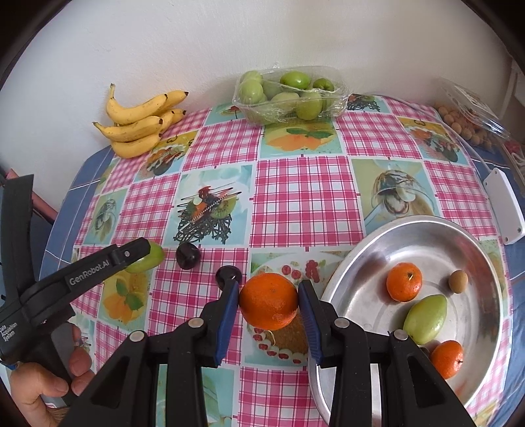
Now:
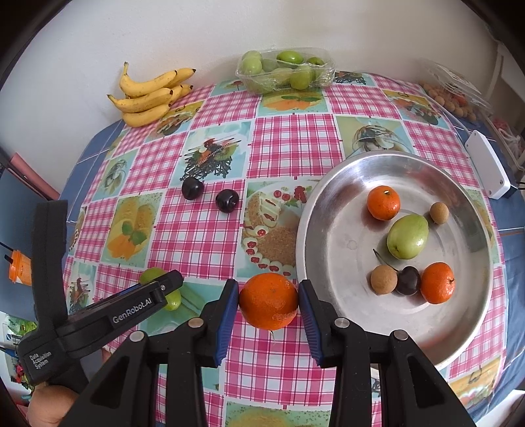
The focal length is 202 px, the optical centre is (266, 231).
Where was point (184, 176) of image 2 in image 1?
[178, 234]
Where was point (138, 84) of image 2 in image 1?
[125, 110]
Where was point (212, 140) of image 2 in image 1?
[208, 189]
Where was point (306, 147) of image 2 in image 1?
[318, 204]
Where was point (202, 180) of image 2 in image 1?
[198, 243]
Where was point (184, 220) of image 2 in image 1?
[182, 292]
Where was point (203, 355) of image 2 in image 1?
on the gripper
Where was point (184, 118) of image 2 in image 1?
[176, 153]
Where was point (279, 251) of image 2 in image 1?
[289, 338]
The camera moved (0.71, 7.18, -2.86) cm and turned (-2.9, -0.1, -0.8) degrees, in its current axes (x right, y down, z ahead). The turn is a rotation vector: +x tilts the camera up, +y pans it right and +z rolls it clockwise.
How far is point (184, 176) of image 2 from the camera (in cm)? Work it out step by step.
In image 1: (178, 234)
Lens distortion: too large to triangulate
Depth by eye ≈ 27.4 cm
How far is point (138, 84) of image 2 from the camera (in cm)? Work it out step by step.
In image 1: (125, 110)
Lens distortion: too large to triangulate
Depth by eye ≈ 31.1 cm
